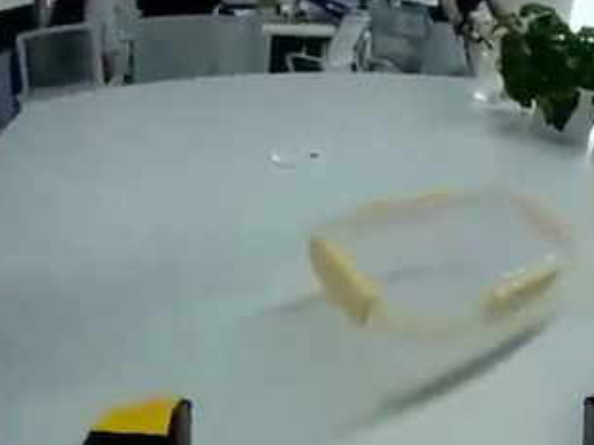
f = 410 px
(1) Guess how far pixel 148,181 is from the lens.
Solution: 45.4 cm
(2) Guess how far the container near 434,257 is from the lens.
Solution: 34.1 cm
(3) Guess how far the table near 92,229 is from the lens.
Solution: 36.2 cm
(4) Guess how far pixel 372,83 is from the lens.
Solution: 103.1 cm
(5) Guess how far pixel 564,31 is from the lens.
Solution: 63.5 cm
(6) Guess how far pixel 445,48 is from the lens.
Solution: 208.6 cm
